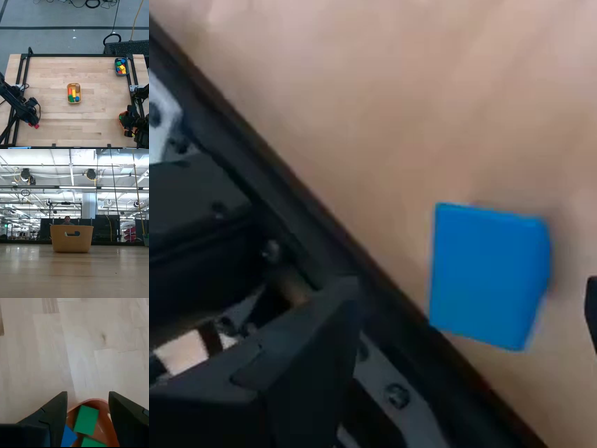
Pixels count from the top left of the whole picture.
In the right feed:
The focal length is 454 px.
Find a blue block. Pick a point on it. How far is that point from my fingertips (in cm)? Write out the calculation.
Where the fingertips would meet: at (469, 299), depth ≈ 11.0 cm
Blue block: at (490, 273), depth ≈ 12.8 cm
Forward = object depth - fingertip depth = 12.8 - 11.0 = 1.8 cm
Right of the fingertips ≈ 0.8 cm
Down from the fingertips ≈ -0.4 cm
Straight-line distance = sqrt(forward^2 + right^2 + down^2) = sqrt(1.8^2 + 0.8^2 + (-0.4)^2) = 2.0 cm
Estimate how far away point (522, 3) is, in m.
0.118
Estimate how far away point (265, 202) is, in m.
0.156
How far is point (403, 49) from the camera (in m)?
0.138
